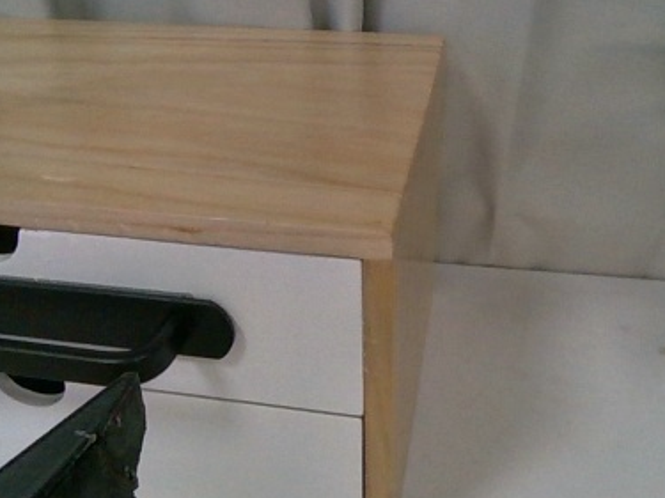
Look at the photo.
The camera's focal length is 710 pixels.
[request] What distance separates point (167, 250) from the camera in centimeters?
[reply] 27.6 centimeters
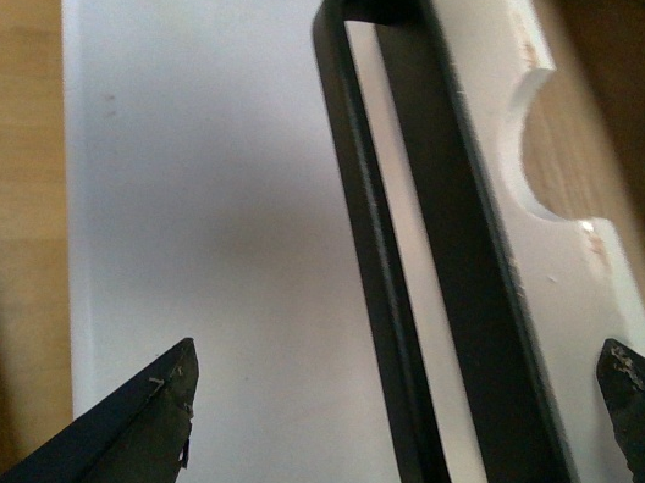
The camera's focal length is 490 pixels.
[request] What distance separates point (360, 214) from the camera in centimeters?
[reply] 12.2 centimeters
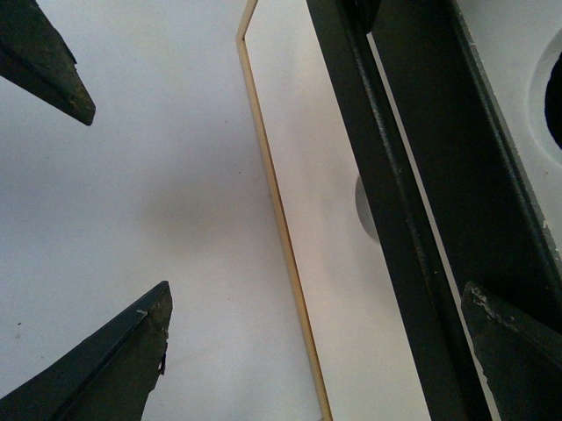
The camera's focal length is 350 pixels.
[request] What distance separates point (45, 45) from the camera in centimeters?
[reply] 9.8 centimeters
